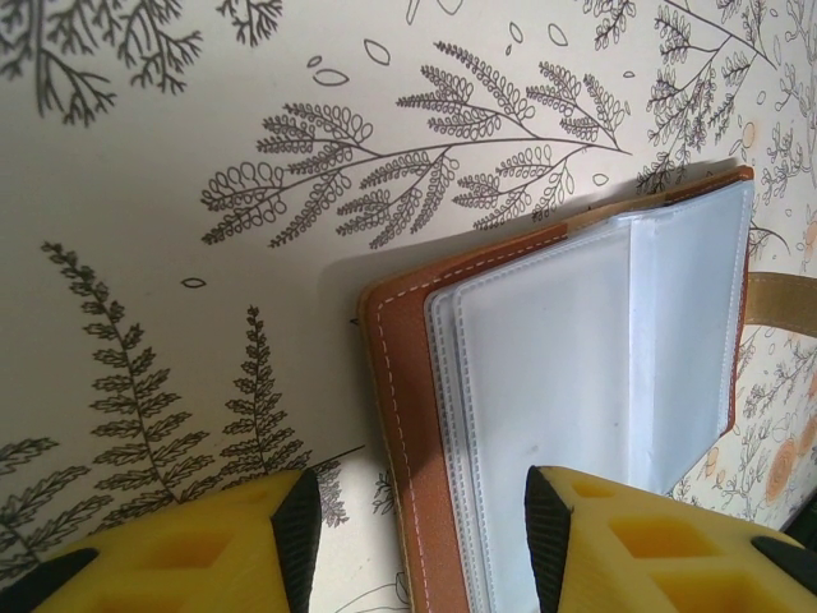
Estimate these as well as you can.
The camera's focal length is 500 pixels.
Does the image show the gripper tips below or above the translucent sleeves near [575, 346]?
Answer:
below
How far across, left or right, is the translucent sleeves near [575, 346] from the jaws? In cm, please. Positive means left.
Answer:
-3.8
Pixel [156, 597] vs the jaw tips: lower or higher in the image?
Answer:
lower
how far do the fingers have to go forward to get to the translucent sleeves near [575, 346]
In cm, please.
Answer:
3.5
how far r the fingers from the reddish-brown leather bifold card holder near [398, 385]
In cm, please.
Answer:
2.1
